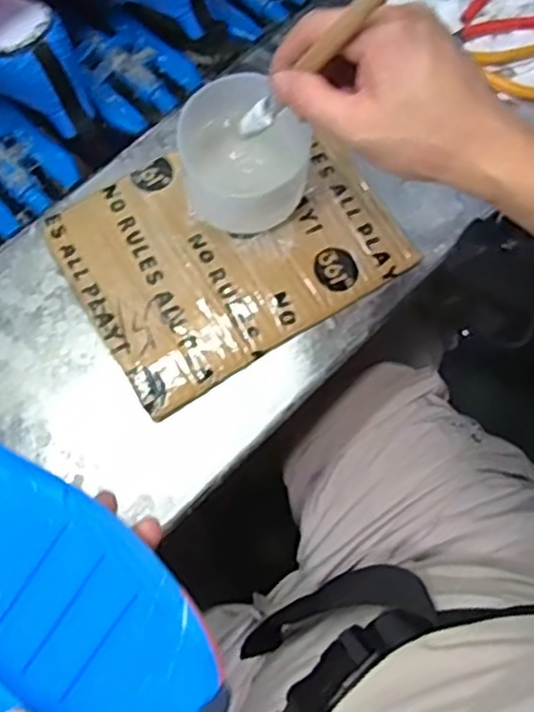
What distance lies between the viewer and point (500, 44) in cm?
59.6

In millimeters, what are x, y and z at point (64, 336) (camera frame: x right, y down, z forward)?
(-148, -15, 506)

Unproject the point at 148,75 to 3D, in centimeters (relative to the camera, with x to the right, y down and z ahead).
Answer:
(-10.6, -25.1, 60.6)

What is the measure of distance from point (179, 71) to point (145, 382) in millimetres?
308

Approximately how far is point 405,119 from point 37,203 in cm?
34.2

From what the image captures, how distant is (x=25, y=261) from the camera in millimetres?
520

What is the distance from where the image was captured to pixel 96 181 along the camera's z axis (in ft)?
1.782

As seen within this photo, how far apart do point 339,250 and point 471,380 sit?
3.126 ft

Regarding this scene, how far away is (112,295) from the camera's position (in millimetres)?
505

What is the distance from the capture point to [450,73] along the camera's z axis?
343 mm

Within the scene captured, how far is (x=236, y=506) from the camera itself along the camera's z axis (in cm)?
111.8

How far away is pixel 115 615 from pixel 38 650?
0.040 m

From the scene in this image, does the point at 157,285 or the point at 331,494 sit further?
the point at 331,494

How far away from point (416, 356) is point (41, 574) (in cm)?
85.3

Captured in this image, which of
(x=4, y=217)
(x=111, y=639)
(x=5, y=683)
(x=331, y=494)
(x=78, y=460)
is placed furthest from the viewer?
(x=331, y=494)

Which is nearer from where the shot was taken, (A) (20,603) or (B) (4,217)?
(A) (20,603)

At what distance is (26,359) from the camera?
0.499 metres

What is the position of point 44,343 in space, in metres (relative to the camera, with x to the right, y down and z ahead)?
(-0.162, -0.010, 0.504)

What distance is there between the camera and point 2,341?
50.2cm

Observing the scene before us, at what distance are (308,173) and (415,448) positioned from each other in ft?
0.829

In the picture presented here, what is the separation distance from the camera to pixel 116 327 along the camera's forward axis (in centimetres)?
49.9

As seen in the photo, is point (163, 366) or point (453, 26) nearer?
point (163, 366)

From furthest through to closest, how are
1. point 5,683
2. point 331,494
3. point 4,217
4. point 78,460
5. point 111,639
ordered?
point 331,494 > point 4,217 > point 78,460 > point 111,639 > point 5,683
